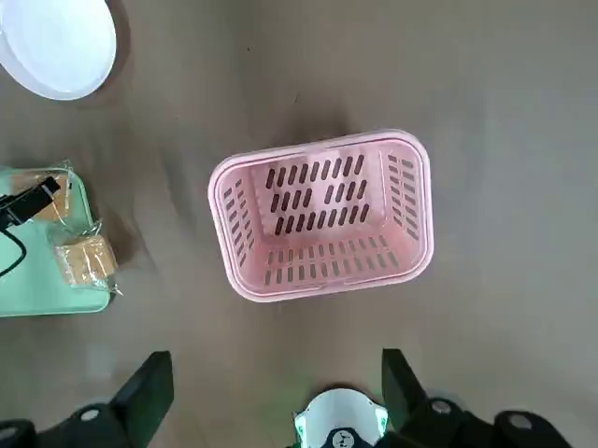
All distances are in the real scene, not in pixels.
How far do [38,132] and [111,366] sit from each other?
453 mm

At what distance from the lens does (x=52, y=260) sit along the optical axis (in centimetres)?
64.3

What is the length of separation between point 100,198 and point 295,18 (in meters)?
0.429

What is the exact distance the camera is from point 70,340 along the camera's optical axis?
695 mm

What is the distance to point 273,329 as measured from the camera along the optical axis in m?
0.681

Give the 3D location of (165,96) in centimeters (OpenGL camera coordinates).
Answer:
(-20.8, 20.1, -55.9)

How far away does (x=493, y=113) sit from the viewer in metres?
0.560

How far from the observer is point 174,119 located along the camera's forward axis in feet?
1.867

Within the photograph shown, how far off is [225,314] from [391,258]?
1.093ft

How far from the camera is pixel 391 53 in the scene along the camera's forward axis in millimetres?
537

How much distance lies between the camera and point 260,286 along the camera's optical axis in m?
0.505

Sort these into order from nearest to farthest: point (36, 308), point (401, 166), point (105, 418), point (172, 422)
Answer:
point (105, 418), point (401, 166), point (36, 308), point (172, 422)

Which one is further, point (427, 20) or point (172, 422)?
point (172, 422)

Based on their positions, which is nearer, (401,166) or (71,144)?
(401,166)

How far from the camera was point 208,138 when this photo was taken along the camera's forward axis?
0.578 metres

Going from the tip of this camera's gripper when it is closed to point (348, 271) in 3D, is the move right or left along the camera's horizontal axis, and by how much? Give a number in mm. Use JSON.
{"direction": "right", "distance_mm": 76}

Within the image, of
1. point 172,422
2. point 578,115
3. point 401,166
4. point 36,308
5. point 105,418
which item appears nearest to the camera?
point 105,418

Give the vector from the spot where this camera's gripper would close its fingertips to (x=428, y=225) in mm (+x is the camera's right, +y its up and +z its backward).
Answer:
(173, 55, -308)

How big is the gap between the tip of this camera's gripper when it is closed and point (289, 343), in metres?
0.561

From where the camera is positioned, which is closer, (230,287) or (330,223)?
(330,223)

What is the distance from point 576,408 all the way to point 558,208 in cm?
43.5

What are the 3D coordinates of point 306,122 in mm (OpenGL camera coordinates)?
(9, 162, -568)

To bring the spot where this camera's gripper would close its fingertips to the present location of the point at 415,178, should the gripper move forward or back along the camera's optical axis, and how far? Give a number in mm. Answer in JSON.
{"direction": "forward", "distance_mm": 309}

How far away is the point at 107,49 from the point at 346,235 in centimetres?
46.5

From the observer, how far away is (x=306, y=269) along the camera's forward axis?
1.754ft

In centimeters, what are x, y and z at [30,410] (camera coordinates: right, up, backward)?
(-55.9, -38.3, -74.6)

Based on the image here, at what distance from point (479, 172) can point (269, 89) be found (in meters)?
0.363
